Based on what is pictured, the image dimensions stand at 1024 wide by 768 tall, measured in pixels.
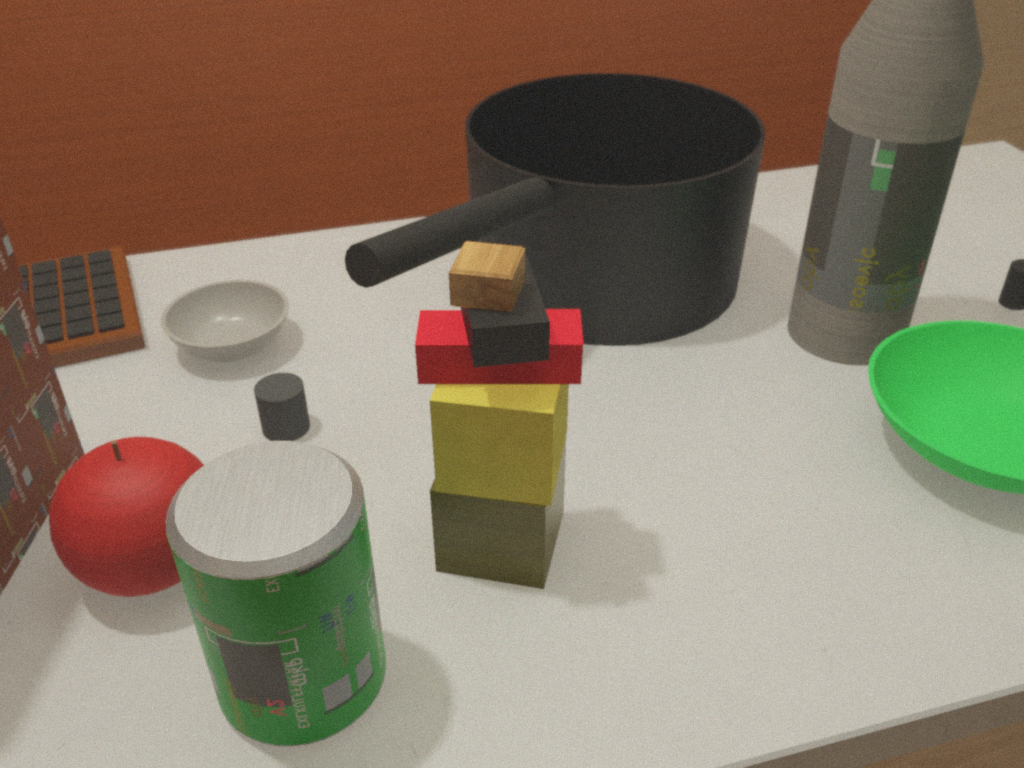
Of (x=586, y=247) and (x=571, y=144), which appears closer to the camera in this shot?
(x=586, y=247)

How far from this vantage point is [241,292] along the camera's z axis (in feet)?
2.171

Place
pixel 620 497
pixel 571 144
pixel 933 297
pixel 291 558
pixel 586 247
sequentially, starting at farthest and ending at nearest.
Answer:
pixel 571 144 > pixel 933 297 > pixel 586 247 > pixel 620 497 > pixel 291 558

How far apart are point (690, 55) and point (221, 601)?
2.687 ft

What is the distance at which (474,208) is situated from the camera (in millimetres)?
521

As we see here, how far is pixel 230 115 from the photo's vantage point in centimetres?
90.3

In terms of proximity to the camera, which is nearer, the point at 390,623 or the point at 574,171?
the point at 390,623

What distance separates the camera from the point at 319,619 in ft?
1.192

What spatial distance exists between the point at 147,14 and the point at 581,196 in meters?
0.484

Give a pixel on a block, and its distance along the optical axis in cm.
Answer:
[487,276], 38.8 cm

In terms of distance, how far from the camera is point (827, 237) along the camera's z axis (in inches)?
23.11

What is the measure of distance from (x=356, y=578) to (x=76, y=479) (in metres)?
0.157

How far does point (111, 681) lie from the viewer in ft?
1.416

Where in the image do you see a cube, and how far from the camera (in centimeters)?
(499, 439), 42.3 centimeters

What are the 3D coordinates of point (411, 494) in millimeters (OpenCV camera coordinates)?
(-55, 60, 528)

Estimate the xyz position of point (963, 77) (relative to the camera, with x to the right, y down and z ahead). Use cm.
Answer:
(24.0, -16.3, 51.4)

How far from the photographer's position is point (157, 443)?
46.0cm

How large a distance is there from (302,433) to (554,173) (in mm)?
320

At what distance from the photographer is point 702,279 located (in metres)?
0.630
